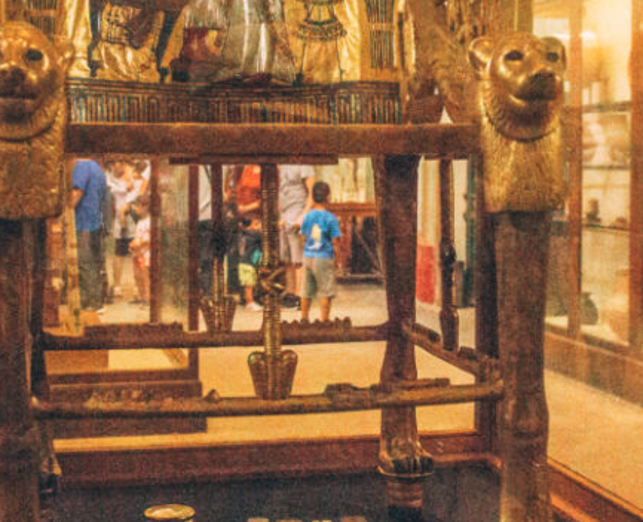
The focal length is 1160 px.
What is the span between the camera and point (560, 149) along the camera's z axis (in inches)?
82.2

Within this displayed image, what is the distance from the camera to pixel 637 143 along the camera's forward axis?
3250mm

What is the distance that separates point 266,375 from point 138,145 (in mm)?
519

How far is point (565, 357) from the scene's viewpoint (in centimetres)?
317

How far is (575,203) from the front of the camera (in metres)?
3.37

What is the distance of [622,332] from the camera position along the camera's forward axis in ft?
9.97

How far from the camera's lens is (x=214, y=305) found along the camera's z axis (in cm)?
287

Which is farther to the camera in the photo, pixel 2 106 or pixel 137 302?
pixel 137 302

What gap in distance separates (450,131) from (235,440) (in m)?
1.39

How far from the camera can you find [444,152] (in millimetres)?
2205

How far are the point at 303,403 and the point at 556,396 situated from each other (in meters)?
1.26

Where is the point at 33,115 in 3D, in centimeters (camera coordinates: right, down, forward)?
(-47, -24, 193)

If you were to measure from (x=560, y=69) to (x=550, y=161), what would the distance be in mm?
164

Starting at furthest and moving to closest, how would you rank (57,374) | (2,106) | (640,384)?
(57,374)
(640,384)
(2,106)

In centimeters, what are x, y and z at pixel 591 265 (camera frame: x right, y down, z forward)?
(77, 1, 328)

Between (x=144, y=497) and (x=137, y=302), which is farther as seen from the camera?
(x=137, y=302)

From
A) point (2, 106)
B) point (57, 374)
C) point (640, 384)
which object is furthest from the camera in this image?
point (57, 374)

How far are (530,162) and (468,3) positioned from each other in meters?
0.51

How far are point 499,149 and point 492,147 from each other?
0.05 feet

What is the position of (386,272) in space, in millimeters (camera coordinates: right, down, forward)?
(163, 29, 2858)

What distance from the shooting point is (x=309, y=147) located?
2155 millimetres

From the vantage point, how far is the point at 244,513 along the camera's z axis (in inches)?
112

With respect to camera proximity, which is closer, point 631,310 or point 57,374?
point 631,310
